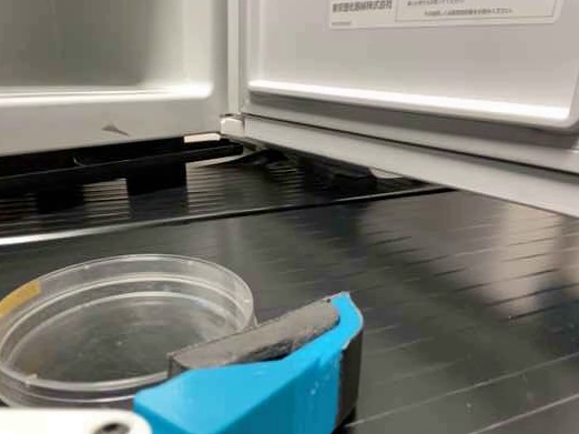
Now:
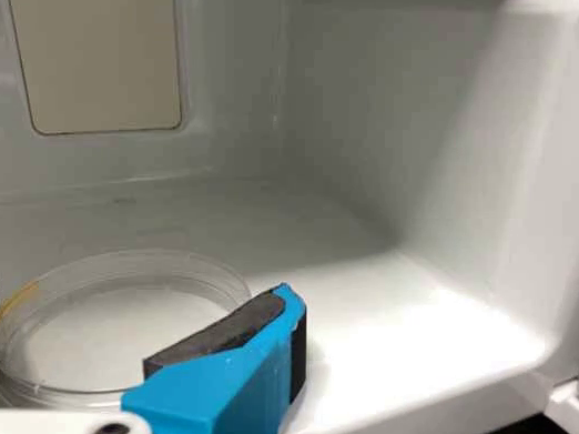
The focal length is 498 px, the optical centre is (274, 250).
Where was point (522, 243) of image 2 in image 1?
[190, 41]
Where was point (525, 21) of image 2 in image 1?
out of view
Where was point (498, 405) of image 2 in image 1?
[191, 117]
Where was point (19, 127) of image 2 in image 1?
out of view
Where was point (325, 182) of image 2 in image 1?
[94, 63]
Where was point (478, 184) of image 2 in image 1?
[169, 21]
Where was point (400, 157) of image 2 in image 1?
[133, 25]
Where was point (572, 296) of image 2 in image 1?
[212, 58]
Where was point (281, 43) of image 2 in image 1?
out of view
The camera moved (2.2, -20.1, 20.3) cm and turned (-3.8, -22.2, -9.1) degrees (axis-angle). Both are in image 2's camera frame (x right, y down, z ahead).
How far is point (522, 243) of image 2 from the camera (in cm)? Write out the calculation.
In image 1: (190, 41)
Lens distortion: small
Without the rotation = (190, 41) rotated by (3.8, 22.2, 9.1) degrees = (425, 0)
Parallax in y = 0 - 243 = -243 px
Pixels from centre = 0 - 250 = -250 px
Depth = (focal length * move down - pixels from centre * move ahead) / parallax = (498 * (-20.1) - (-250) * 20.3) / (-243) = (-10009.8 - (-5075)) / (-243) = -4934.8 / (-243) = 20.3 cm
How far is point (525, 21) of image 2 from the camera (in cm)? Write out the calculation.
In image 1: out of view, so can't triangulate
Depth: about 18.9 cm
